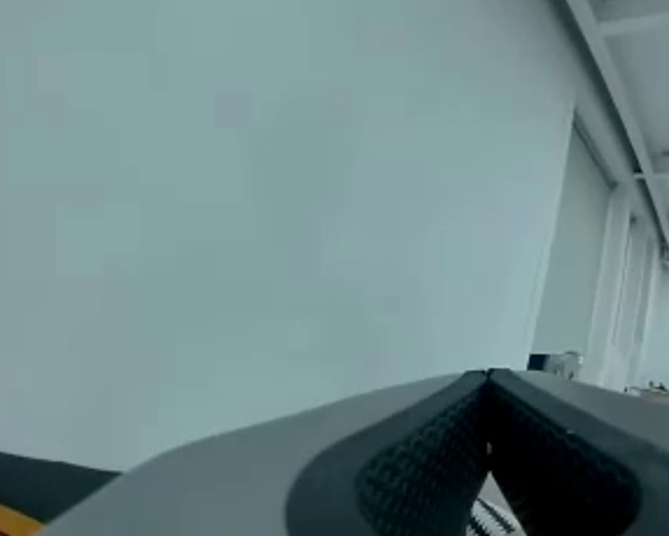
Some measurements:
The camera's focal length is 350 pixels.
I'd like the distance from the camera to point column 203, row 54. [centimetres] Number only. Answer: 62.4
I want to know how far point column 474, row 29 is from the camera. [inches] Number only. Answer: 38.3
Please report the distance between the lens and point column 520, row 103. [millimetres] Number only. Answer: 1180
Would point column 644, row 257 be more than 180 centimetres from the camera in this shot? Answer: Yes.
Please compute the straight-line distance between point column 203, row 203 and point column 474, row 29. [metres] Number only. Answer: 1.025
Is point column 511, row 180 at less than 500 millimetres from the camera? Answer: No.
